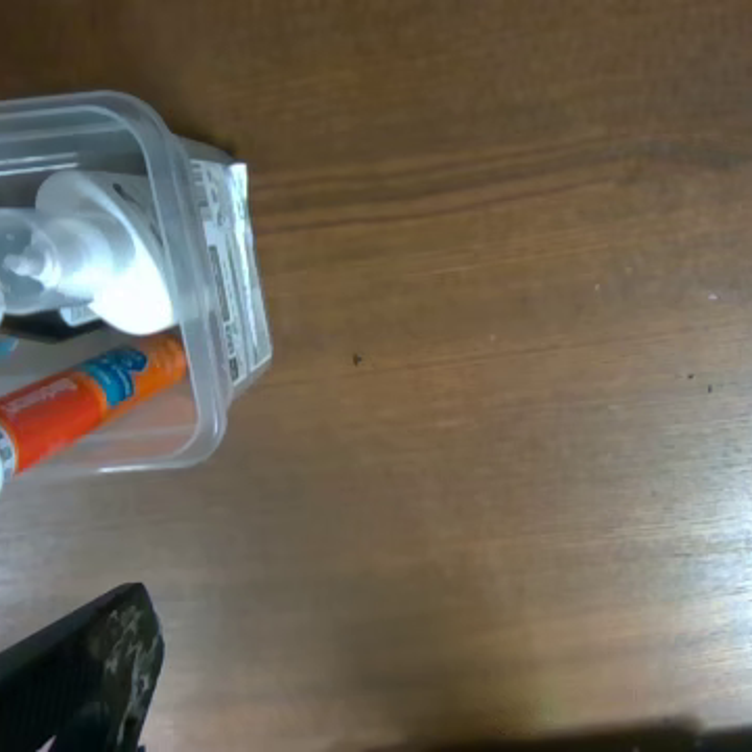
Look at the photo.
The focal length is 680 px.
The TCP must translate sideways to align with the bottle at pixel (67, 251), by 0.123 m left.
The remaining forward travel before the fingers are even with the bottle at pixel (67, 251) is 0.130 m.
